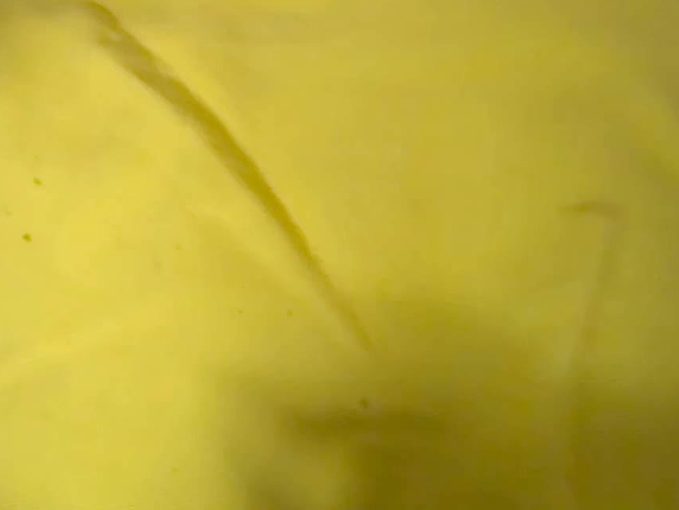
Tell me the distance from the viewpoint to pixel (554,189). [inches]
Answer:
5.9 in
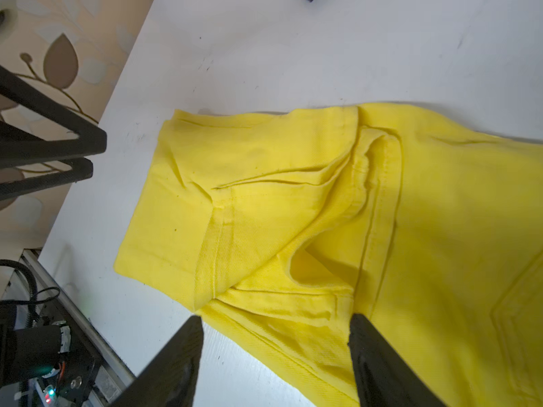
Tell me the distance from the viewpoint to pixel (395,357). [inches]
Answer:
2.8 in
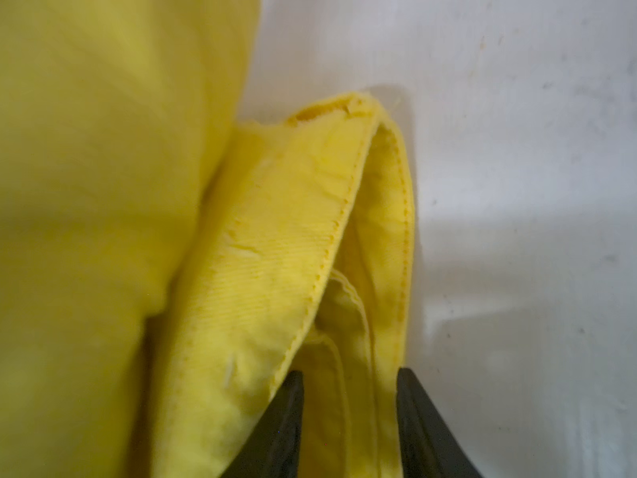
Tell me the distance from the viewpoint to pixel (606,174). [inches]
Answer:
3.0 in
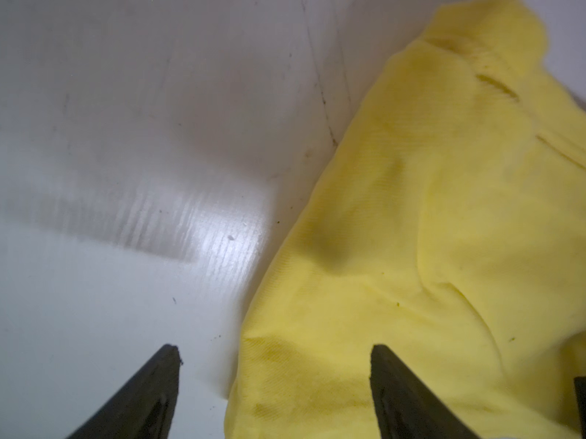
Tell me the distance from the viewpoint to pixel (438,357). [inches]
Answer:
6.9 in
